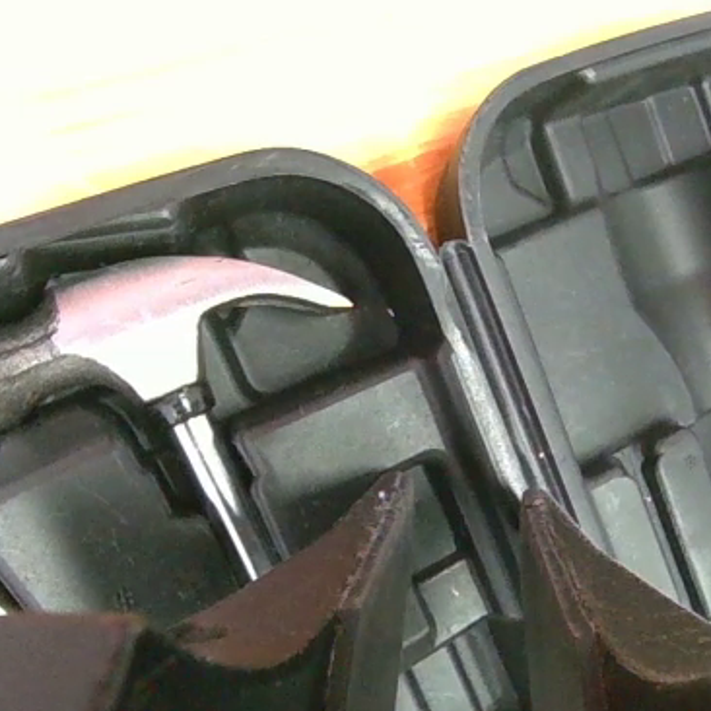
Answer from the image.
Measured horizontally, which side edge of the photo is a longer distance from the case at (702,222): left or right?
left
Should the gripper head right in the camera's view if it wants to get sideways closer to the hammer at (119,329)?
no
